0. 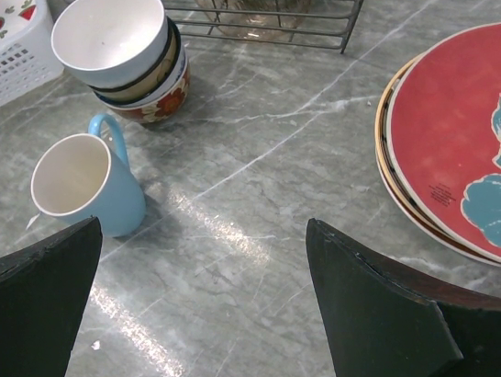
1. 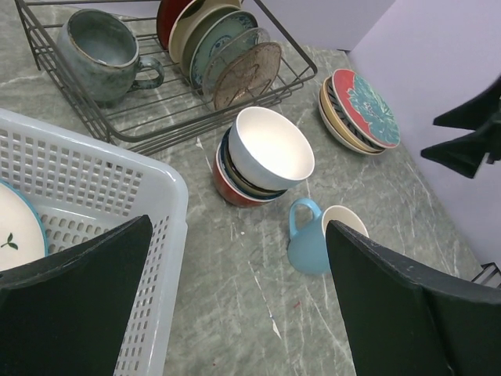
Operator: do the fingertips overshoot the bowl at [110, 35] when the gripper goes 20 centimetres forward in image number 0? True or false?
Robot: False
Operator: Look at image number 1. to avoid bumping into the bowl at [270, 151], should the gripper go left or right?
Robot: Left
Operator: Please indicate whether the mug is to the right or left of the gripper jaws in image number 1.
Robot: Right
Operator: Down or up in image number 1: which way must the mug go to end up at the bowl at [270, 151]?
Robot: Up
